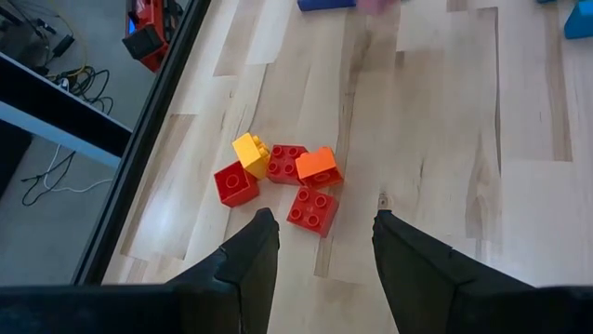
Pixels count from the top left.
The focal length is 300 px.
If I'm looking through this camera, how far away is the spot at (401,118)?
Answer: It's about 269 mm away.
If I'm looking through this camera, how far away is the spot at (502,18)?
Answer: Roughly 272 mm.
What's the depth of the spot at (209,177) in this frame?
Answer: Its depth is about 320 mm.
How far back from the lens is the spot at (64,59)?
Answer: Approximately 2327 mm.
